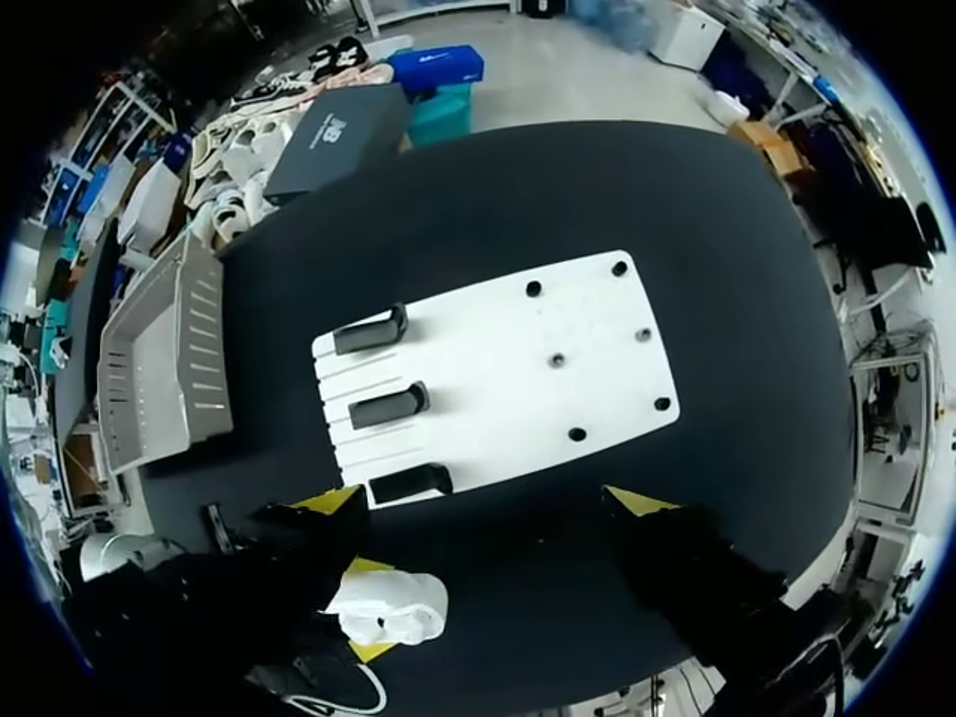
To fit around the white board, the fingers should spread 6.3 inches.
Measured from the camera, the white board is 9.7 inches away.
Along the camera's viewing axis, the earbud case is 3.7 inches out.
